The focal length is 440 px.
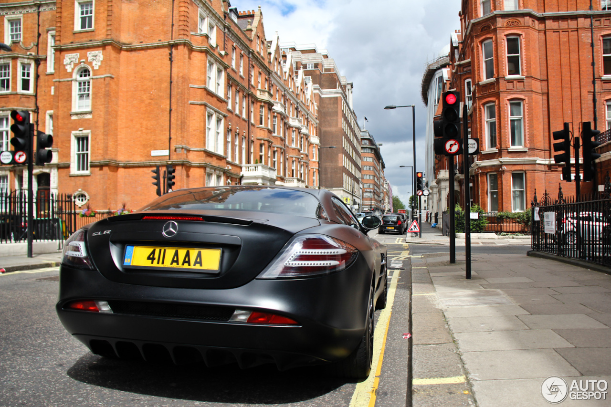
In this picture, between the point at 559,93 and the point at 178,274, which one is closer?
the point at 178,274

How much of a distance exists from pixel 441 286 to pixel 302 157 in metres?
50.3

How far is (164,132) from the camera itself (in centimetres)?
2753

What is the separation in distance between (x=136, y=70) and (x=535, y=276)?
89.3ft

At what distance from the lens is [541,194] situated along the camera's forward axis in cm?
2478

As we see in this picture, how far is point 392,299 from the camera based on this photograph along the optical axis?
633cm

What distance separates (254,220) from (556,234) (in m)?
9.47

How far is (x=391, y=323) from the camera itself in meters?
4.83

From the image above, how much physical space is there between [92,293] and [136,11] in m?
30.0

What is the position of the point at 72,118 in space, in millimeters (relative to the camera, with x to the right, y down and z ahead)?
(-14611, -5324, 27328)

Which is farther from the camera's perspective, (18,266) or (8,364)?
(18,266)

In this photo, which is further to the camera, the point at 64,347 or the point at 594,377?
the point at 64,347

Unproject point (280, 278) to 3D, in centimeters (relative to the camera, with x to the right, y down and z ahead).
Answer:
(-14, 42, 242)

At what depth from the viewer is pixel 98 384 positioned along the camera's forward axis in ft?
9.46

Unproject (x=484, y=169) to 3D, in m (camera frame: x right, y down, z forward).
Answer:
(10.65, -2.05, 25.98)

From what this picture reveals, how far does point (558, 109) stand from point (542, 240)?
18.0 m

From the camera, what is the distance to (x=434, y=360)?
328 cm

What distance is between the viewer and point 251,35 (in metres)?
39.1

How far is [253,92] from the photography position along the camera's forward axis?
38875 millimetres

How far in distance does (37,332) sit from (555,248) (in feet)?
34.2

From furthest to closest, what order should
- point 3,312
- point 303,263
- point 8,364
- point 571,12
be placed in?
1. point 571,12
2. point 3,312
3. point 8,364
4. point 303,263

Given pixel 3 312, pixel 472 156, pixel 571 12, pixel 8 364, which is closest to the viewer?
pixel 8 364

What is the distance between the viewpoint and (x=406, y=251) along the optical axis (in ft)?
53.0
